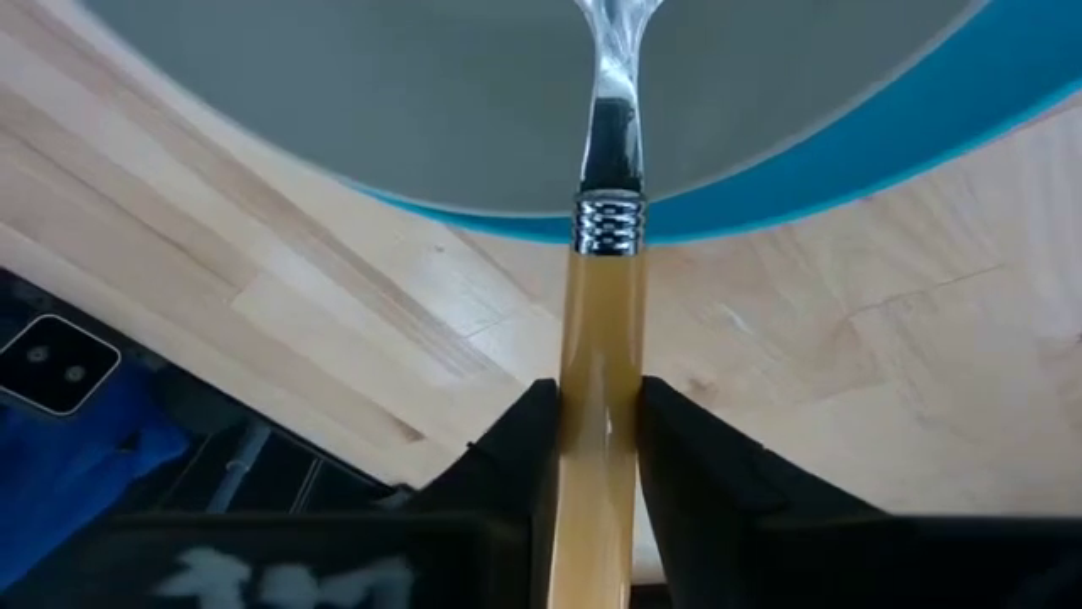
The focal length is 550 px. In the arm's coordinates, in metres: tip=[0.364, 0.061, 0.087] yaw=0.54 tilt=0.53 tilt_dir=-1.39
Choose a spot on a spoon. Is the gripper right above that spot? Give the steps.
Spoon: at (606, 264)
Where the gripper would land: (597, 400)
Error right in the image ≈ -0.001 m
Error up in the image ≈ 0.029 m
Image right, in the arm's axes = (cos(yaw), sin(yaw)) = (cos(0.54), sin(0.54)) = (0.858, 0.514)
Image up, in the arm's axes = (-sin(yaw), cos(yaw)) = (-0.514, 0.858)
Move = error right × image right + error up × image up = -0.001 × (0.858, 0.514) + 0.029 × (-0.514, 0.858) = (-0.016, 0.024) m
Goal = tip + move = (0.364, 0.061) + (-0.016, 0.024) = (0.348, 0.085) m
Length of the move = √((-0.016)² + 0.024²) = 0.029 m
Lined up (within 0.02 m)? 0.029 ≥ 0.02, so no
